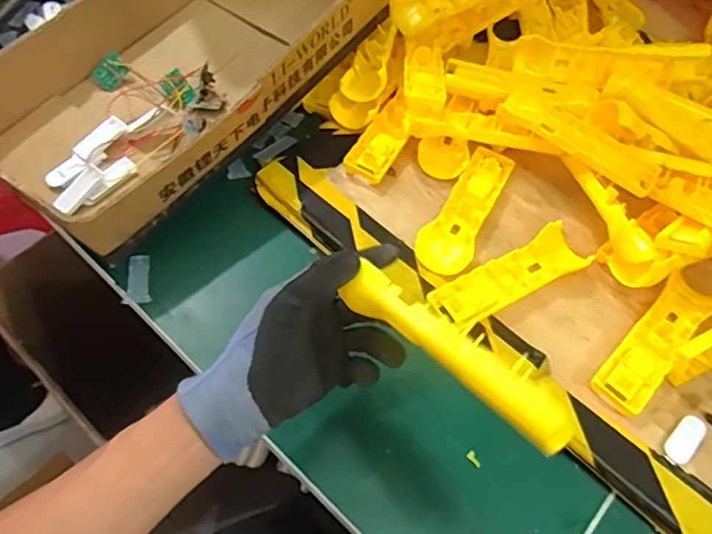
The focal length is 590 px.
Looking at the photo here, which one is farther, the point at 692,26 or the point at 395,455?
the point at 692,26

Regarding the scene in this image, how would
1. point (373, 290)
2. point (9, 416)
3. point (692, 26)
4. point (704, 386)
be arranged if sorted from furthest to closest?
point (9, 416), point (692, 26), point (704, 386), point (373, 290)

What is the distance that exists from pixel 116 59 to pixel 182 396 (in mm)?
413

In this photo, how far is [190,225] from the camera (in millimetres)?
570

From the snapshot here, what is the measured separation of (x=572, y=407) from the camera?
18.80 inches

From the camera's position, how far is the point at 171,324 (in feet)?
1.671

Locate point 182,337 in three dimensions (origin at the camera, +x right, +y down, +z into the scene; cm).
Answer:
(-15.1, 6.1, 50.8)

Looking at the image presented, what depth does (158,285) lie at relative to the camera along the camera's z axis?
1.728 ft

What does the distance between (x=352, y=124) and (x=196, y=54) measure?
192 mm

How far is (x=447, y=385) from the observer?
1.605 ft

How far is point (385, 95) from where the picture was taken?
2.132 ft

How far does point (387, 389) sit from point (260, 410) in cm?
14.4

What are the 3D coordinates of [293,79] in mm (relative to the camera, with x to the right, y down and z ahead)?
(-62, -183, 573)

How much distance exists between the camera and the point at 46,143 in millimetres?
588

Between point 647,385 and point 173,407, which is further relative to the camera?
point 647,385

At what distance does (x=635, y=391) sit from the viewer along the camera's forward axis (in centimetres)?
48.0

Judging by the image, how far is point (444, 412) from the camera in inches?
18.98

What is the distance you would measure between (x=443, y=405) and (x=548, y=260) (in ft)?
0.563

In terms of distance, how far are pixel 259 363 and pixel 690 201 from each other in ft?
1.454

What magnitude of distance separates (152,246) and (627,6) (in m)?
0.673

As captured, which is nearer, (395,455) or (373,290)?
(373,290)

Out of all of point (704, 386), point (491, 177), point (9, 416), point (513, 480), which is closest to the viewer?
point (513, 480)

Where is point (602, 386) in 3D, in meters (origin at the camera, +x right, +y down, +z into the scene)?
(0.204, 0.099, 0.486)
